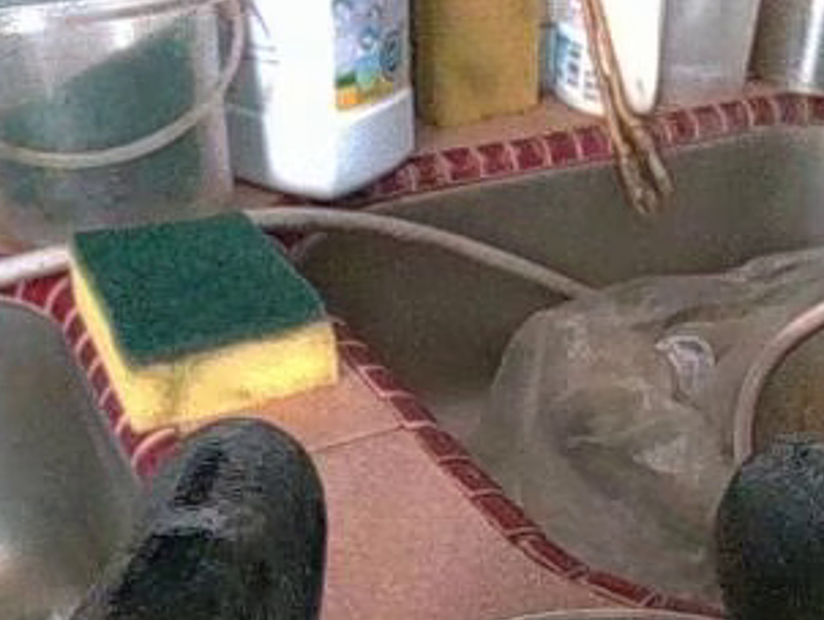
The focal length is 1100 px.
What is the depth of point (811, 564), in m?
0.087
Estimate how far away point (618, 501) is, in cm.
51.0
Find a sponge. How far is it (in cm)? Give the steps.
Position in the image: (203, 320)
Opposite edges: (93, 338), (311, 284)
Size in pixels = √((311 − 93)² + (338 − 284)²) = 225 px
Real size ≈ 7.2 cm
Distance from the camera = focal length × real size ÷ size in pixels = 1100 × 7.2 ÷ 225 = 35.2 cm
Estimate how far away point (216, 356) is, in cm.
34.1
